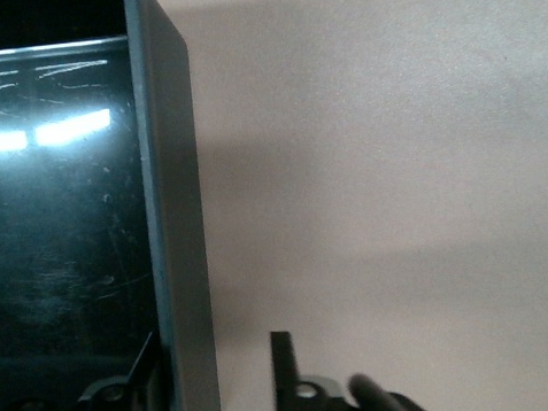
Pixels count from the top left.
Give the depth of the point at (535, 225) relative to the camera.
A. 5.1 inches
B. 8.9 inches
B.

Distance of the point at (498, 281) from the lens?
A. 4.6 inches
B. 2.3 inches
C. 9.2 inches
C.

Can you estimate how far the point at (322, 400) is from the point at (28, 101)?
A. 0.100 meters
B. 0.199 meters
B.

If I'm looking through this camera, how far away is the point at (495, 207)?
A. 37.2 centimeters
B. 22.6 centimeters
B.

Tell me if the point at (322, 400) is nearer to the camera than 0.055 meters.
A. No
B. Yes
A.

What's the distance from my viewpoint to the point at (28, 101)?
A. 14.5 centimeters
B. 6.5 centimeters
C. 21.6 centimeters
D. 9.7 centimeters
C.

